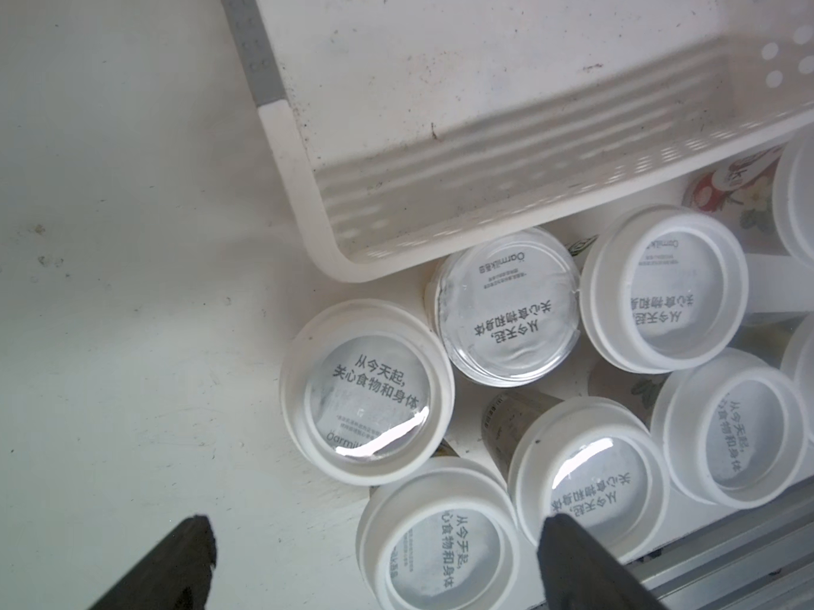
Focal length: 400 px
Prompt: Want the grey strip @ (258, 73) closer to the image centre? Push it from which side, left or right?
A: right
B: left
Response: B

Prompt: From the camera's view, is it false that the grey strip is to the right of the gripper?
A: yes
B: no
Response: A

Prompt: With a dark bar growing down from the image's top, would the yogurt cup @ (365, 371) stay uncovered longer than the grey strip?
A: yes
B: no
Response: A

